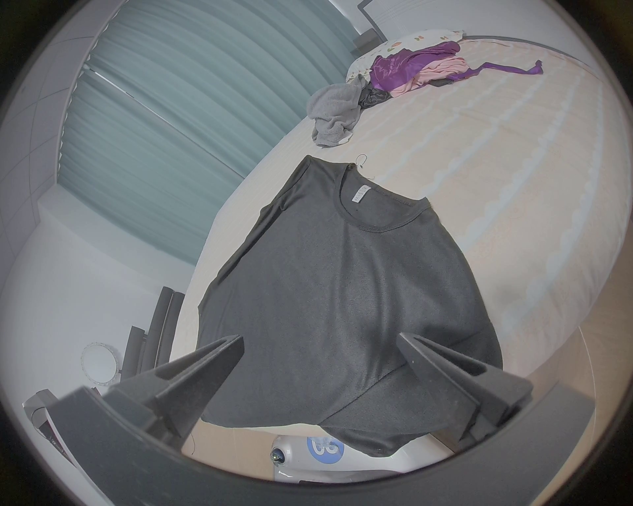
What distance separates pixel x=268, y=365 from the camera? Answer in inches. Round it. 8in
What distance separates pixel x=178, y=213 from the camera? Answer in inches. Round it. 65in
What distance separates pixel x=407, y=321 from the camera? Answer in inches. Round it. 5in
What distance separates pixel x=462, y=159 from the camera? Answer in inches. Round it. 6in
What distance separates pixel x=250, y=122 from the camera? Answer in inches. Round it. 47in
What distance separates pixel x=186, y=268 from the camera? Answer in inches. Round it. 86in
